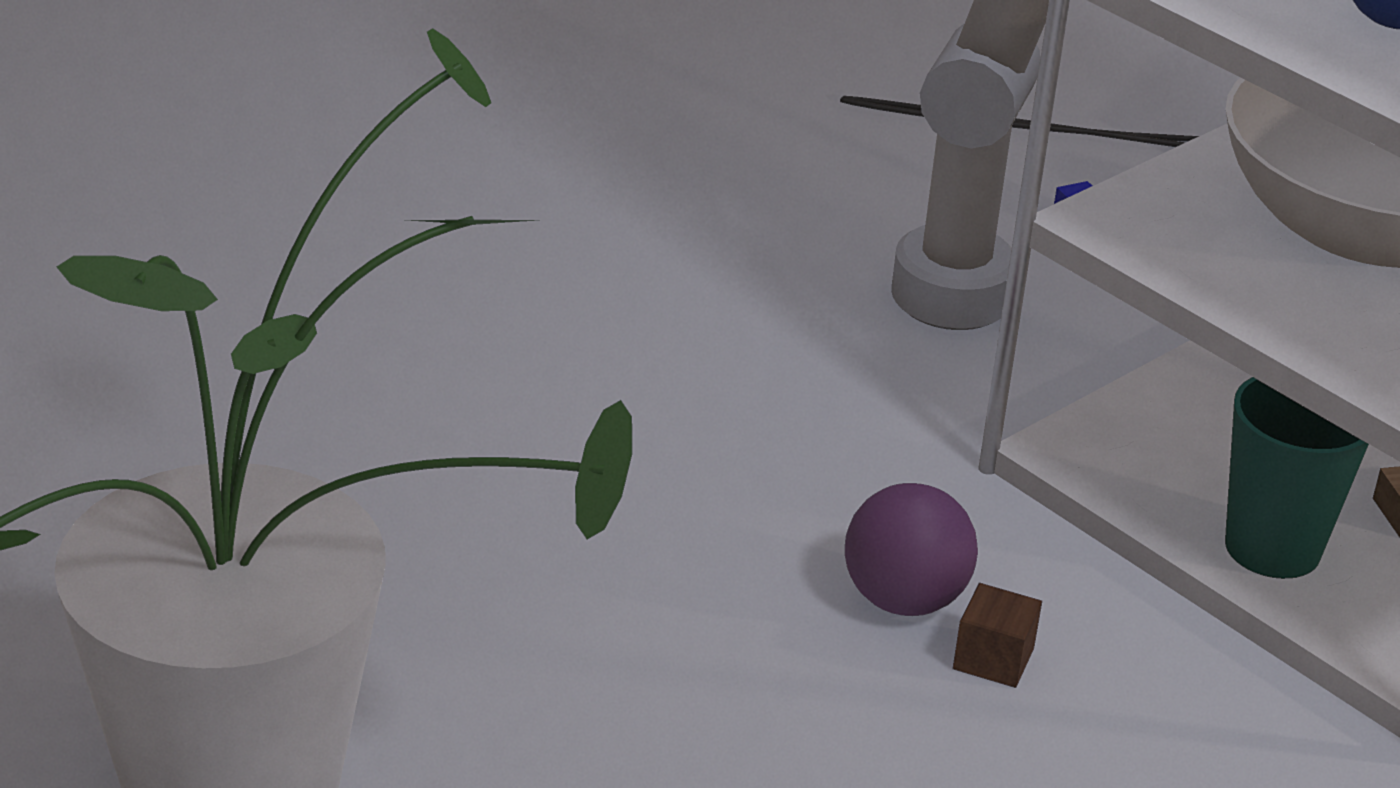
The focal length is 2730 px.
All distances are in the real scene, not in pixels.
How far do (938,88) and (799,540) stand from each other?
0.898ft

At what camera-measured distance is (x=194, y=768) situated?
1.171 metres

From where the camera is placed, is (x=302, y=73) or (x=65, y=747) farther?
(x=302, y=73)

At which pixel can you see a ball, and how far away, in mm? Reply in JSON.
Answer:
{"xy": [911, 549], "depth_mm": 1335}

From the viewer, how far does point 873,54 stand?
186.6 cm

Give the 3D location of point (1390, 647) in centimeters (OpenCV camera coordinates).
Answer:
(34.3, 12.6, 135.7)

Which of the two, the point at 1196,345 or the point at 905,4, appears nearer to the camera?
the point at 1196,345

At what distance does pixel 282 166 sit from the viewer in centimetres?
169.7

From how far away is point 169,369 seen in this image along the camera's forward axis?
151.3cm

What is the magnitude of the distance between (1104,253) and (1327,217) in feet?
0.366

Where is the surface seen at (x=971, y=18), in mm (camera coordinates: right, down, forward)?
(149, -207, 1503)

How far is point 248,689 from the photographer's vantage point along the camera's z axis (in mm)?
1137

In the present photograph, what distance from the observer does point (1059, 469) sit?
146.2cm

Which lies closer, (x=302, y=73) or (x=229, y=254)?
(x=229, y=254)

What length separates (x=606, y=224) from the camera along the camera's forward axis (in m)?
1.665

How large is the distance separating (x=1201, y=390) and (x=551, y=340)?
368mm

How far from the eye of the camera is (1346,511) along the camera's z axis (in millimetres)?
1447

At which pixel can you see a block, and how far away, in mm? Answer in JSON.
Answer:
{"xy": [997, 635], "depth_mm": 1323}

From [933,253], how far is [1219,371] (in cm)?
17.7
